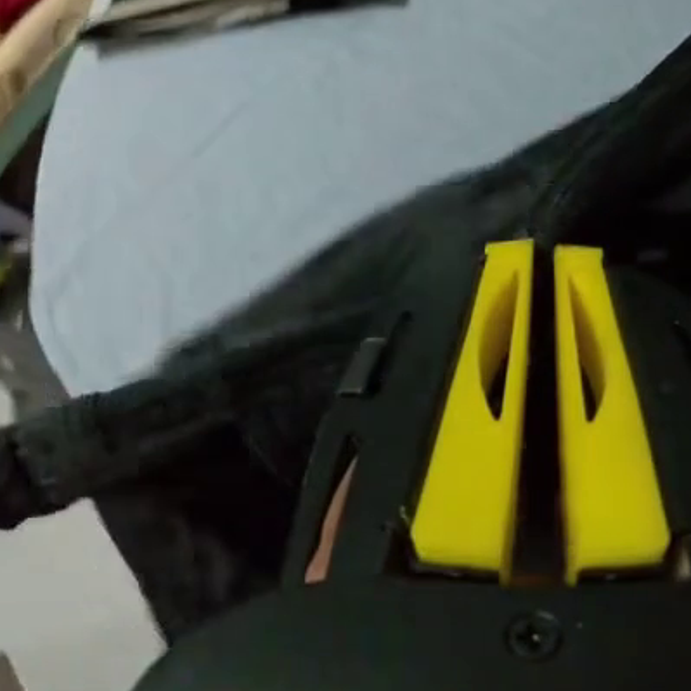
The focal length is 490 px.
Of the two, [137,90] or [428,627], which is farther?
[137,90]

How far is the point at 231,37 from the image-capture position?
42.7 centimetres

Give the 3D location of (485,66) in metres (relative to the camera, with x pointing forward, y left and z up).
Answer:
(0.363, -0.108, 0.242)

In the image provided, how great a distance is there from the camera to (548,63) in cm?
35.3

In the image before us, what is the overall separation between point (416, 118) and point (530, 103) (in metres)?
0.098

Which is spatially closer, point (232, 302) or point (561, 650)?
point (561, 650)

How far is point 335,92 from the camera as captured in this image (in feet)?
1.246

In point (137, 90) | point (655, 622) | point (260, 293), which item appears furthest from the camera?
point (137, 90)

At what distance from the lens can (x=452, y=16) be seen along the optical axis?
39.1 centimetres

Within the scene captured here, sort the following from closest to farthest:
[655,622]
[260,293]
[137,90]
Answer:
1. [655,622]
2. [260,293]
3. [137,90]

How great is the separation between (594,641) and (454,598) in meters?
0.017

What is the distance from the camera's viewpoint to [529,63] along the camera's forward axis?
0.356 meters

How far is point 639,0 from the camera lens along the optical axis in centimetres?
36.6

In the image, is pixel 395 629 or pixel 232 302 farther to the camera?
pixel 232 302

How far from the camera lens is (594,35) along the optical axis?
35.7 centimetres

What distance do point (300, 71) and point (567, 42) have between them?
252mm

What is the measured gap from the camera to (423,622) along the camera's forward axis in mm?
54

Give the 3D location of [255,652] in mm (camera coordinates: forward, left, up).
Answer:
(57, 14, -38)

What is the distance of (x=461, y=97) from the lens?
35.6 cm

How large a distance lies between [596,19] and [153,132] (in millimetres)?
440

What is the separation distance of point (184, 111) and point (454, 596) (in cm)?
44.5

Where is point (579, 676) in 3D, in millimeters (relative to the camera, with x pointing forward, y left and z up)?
(44, -22, -38)

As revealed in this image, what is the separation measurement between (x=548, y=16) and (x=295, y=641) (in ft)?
1.688
